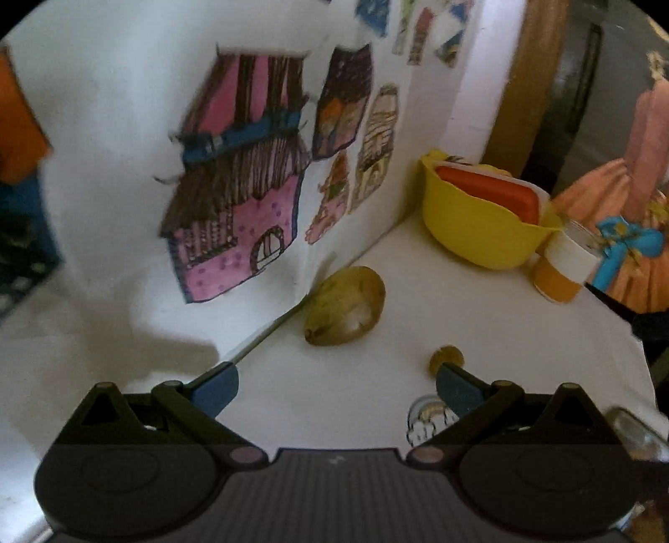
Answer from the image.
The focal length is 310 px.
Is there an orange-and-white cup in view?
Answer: yes
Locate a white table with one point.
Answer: (481, 318)
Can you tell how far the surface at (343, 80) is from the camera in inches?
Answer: From the lens, the surface at (343, 80) is about 5.0 inches away.
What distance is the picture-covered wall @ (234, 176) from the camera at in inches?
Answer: The picture-covered wall @ (234, 176) appears at a camera distance of 4.5 inches.
